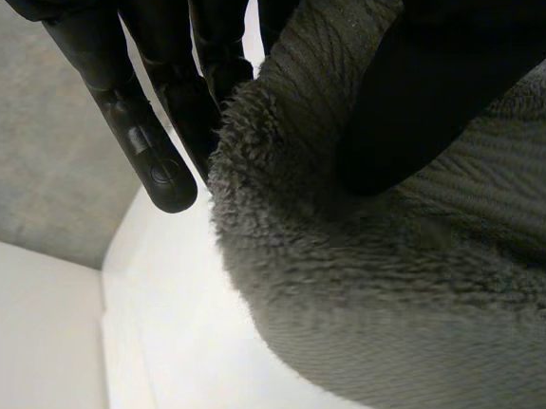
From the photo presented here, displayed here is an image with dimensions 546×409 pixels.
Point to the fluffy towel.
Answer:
(392, 288)

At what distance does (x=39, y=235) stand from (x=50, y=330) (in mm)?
217

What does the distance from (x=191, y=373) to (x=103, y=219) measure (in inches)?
17.16

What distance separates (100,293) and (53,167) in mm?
211

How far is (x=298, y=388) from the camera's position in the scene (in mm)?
198

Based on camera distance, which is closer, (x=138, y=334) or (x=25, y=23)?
(x=138, y=334)

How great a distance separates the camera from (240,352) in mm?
247

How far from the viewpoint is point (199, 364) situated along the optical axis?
0.28m

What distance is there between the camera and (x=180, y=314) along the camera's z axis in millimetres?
334

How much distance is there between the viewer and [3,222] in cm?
57.2

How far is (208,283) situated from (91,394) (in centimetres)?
20.2

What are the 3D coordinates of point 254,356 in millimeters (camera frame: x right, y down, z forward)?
(-12, 96, 235)

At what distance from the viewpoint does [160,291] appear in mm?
390

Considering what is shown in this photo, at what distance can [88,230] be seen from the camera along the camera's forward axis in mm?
633

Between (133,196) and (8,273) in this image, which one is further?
(133,196)

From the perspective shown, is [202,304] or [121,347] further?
[121,347]

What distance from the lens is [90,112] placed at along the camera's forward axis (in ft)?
1.89

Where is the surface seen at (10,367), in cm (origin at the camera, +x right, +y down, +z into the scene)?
(-26.8, 16.7, 37.5)
